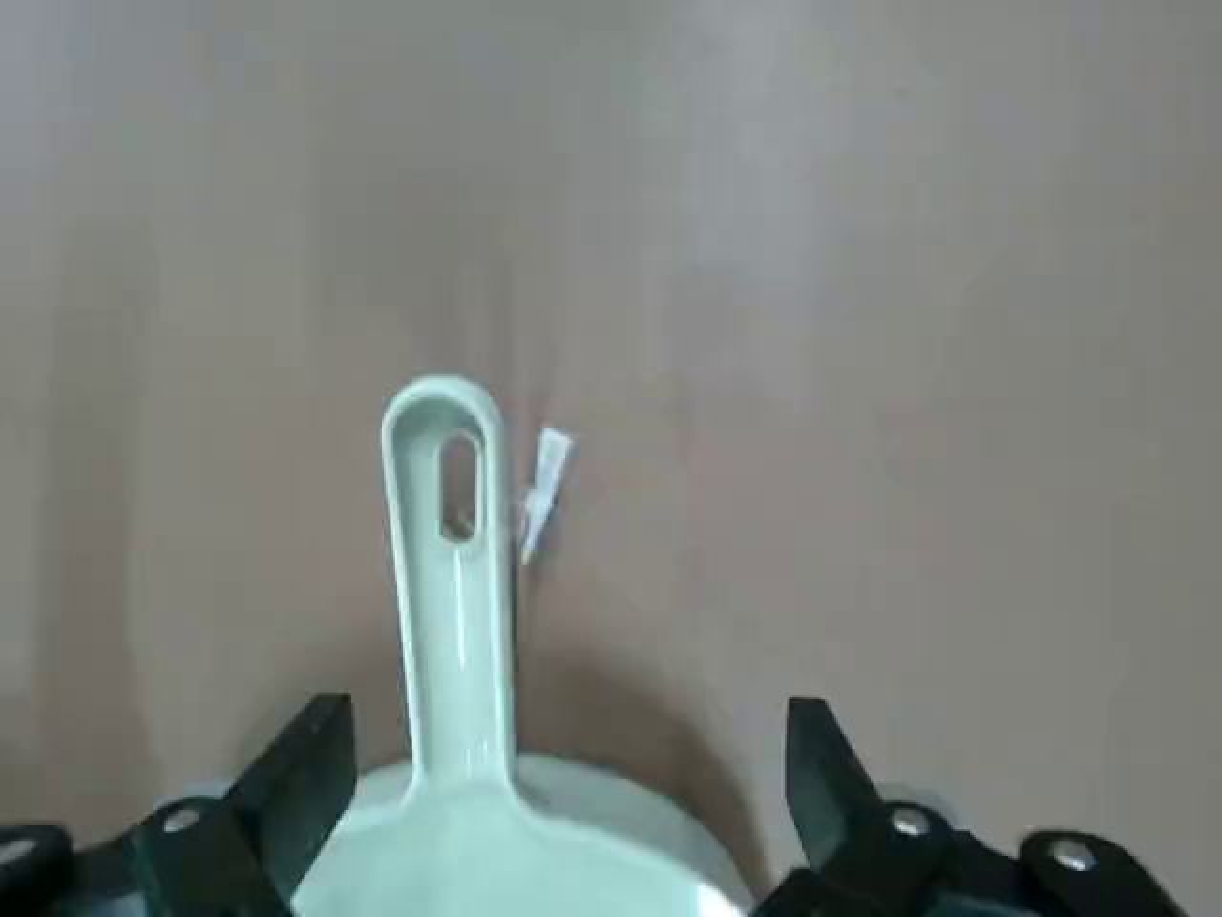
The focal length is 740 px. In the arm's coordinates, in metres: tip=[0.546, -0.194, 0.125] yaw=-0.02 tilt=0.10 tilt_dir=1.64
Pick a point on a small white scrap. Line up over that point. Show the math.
Small white scrap: pixel (545, 486)
Spot straight below the gripper: (601, 594)
Gap right in the picture ≈ -0.022 m
Gap up in the picture ≈ 0.042 m
Picture right, in the arm's axes = (cos(yaw), sin(yaw)) = (cos(-0.02), sin(-0.02)) = (1.000, -0.020)
Picture up, in the arm's axes = (-sin(yaw), cos(yaw)) = (0.020, 1.000)
Move = gap right * picture right + gap up * picture up = -0.022 * (1.000, -0.020) + 0.042 * (0.020, 1.000) = (-0.021, 0.042) m
New position = tip + move = (0.546, -0.194) + (-0.021, 0.042) = (0.525, -0.152) m
Length of the move = sqrt((-0.021)^2 + 0.042^2) = 0.047 m
Lined up before the move (within 0.02 m)? 0.047 >= 0.02, so no
